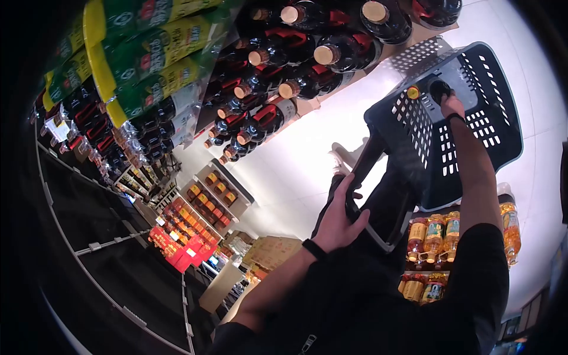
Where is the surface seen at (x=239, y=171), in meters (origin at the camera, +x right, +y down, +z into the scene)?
(-0.781, -0.148, 2.365)

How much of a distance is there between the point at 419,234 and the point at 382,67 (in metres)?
1.13

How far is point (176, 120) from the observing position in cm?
40.6

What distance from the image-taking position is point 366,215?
1.146 ft

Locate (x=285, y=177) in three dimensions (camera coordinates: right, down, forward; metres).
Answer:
(-0.130, -0.054, 1.899)

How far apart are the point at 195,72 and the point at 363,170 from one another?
1.373ft

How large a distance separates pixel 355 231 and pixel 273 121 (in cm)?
40.1

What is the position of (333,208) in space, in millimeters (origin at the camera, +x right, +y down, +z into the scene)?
(69, 49, 351)

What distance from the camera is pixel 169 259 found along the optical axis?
83.83 inches

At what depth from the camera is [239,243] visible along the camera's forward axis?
4591 mm

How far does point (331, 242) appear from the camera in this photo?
352mm

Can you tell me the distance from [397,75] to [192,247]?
297.3cm

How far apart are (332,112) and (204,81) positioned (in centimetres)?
94.4

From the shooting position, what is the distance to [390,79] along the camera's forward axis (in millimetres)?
771

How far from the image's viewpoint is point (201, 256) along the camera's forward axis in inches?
91.40

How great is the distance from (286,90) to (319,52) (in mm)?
106

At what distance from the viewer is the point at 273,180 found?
2067 millimetres

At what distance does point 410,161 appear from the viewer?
501mm
